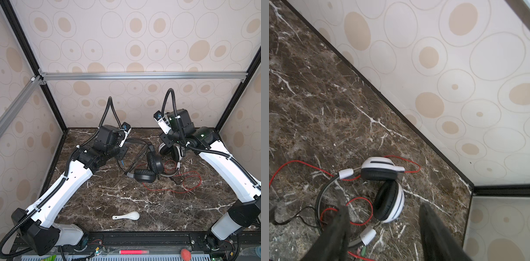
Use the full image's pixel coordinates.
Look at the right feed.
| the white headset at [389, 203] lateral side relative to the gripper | right |
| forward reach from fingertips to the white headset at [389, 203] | 17.1 cm |
